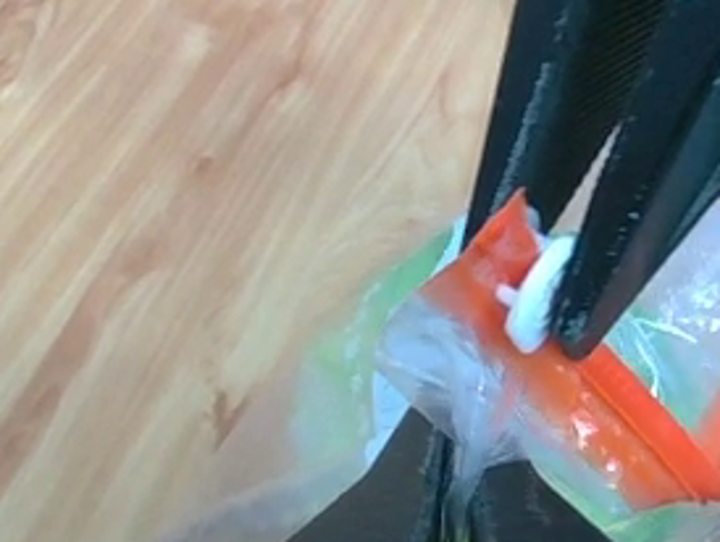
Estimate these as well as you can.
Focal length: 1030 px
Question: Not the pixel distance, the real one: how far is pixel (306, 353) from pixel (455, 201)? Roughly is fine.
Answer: 95 millimeters

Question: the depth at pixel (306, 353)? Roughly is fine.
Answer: Approximately 397 millimeters.

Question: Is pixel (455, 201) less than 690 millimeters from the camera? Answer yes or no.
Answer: yes

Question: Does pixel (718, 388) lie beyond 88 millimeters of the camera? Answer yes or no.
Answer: yes

